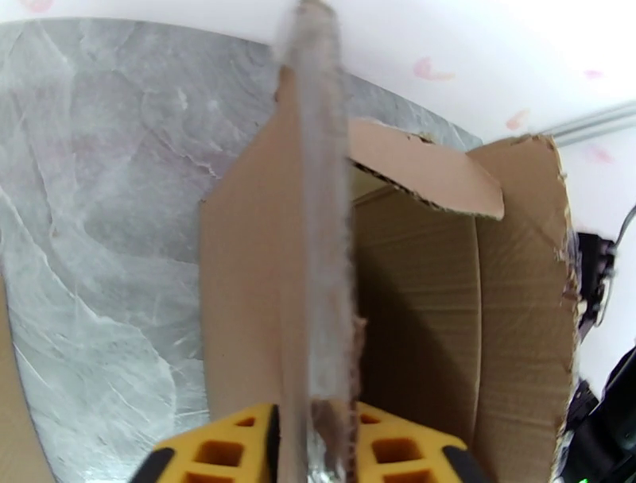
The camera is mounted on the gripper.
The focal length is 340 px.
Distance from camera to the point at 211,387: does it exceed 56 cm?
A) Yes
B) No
B

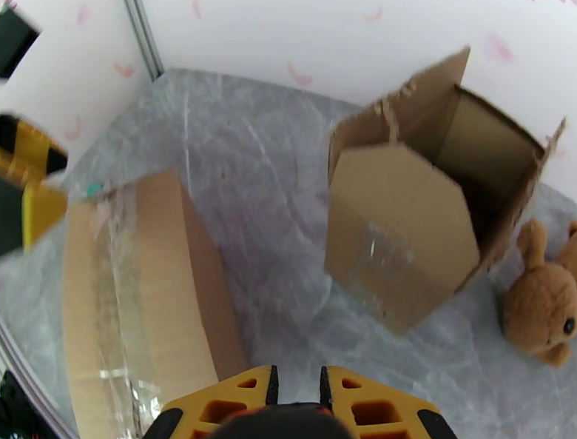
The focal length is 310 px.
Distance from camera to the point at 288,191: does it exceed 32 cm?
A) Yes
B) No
A

